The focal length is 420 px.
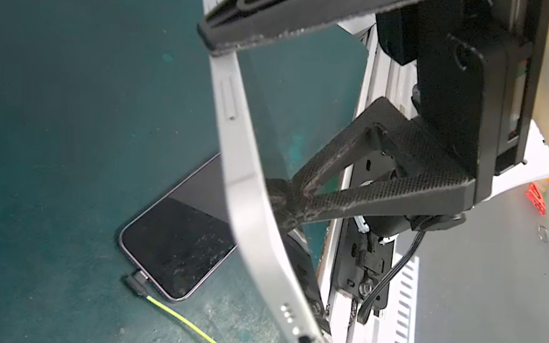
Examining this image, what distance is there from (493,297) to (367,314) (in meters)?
0.241

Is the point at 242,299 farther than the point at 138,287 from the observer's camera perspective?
Yes

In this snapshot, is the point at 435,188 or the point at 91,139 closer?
the point at 435,188

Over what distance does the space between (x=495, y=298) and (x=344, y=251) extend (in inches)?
10.49

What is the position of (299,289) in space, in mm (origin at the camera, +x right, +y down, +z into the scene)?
(6, 22, 83)

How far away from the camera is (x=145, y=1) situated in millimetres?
444

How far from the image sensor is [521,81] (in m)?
0.140

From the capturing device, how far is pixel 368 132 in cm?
20.3

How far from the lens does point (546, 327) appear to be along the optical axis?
1.864 feet

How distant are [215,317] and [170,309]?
3.7cm

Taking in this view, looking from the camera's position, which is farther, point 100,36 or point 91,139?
point 100,36

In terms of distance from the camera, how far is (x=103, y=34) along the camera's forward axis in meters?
0.407

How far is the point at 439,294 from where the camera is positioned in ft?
1.591

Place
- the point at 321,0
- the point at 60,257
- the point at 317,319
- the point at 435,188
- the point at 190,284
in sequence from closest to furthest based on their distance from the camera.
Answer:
the point at 317,319, the point at 321,0, the point at 435,188, the point at 60,257, the point at 190,284

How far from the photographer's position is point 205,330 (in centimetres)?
34.6

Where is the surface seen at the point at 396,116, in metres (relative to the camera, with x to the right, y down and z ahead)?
(0.062, -0.026, 0.204)

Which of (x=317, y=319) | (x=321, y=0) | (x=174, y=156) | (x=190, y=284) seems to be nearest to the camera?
(x=317, y=319)

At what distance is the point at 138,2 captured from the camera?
440mm

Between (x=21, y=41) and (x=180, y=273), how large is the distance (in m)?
0.214

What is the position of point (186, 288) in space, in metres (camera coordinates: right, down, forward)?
(-0.068, 0.089, 0.350)

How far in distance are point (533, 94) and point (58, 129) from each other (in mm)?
334

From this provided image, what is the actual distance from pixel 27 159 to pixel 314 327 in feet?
1.022

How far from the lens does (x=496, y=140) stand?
0.503 feet
